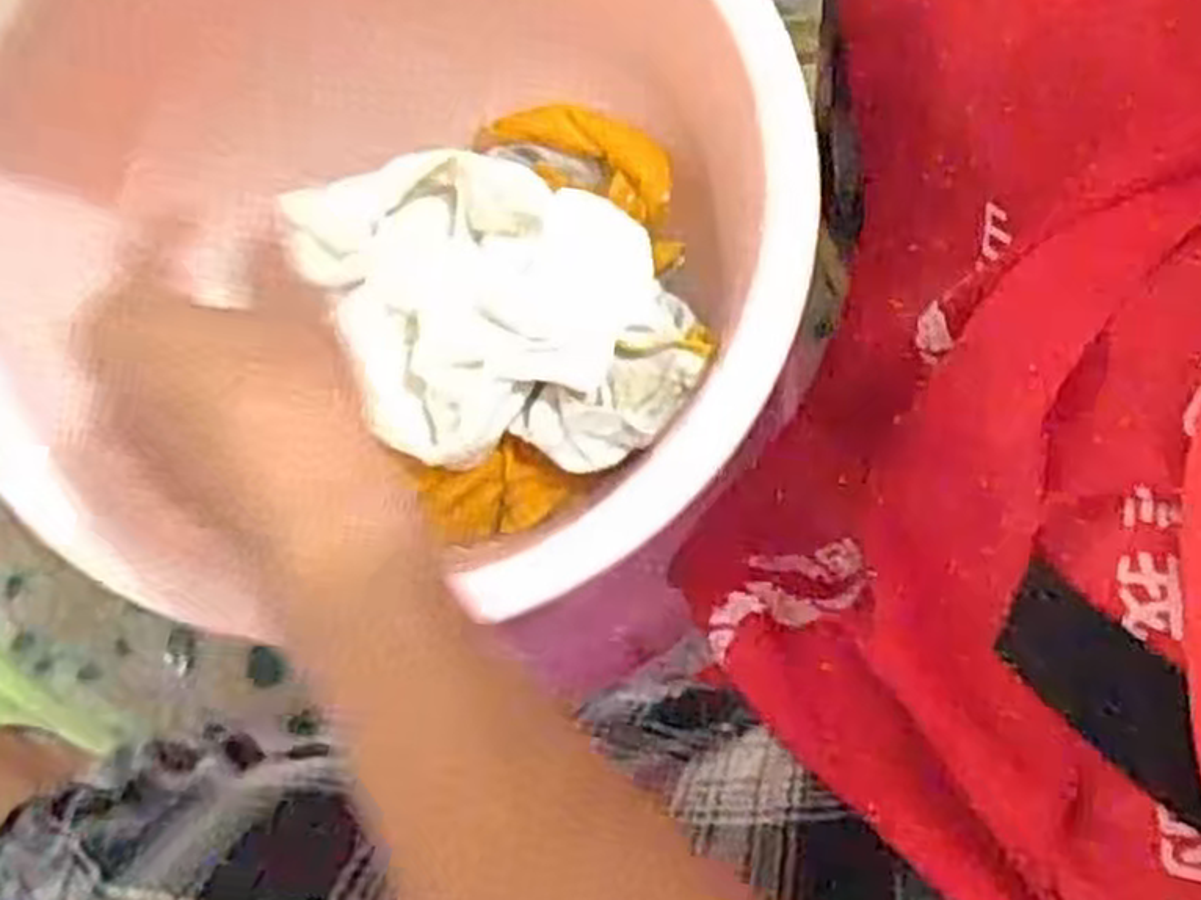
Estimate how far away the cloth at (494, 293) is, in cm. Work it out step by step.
Edge pixels: (336, 328), (706, 328)
Actual size ~ 17.6 cm
Size in the image = 706 - 336 = 370 px
Focal length ~ 1200 px
Distance = focal length * actual size / size in the image = 1200 * 17.6 / 370 = 57.1 cm
